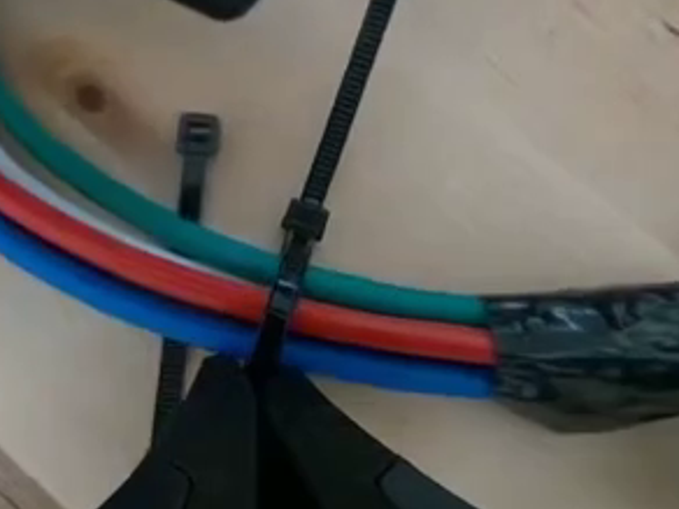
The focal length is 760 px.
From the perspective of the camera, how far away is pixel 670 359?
0.354 feet

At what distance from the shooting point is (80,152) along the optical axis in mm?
117

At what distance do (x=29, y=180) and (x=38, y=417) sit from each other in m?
0.04

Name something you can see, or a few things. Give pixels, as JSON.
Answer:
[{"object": "loose zip tie", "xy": [196, 147]}, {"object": "black zip tie", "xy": [284, 275]}, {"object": "cables", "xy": [22, 201]}]

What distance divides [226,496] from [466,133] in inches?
3.03

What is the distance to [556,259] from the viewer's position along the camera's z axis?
12.3 cm

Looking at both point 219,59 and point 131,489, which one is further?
point 219,59

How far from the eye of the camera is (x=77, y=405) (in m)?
0.11

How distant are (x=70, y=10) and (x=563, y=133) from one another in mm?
82

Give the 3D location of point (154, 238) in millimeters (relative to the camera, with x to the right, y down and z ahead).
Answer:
(-28, -2, 109)

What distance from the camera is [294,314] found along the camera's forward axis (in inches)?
4.26

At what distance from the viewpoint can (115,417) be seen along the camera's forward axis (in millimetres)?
112

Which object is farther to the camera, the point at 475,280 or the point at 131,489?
the point at 475,280

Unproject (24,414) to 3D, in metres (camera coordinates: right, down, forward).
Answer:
(-0.049, 0.025, 0.110)

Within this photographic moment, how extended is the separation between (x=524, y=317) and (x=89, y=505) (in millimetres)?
70

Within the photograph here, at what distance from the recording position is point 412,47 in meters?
0.12

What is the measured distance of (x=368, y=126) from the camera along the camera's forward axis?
0.12m
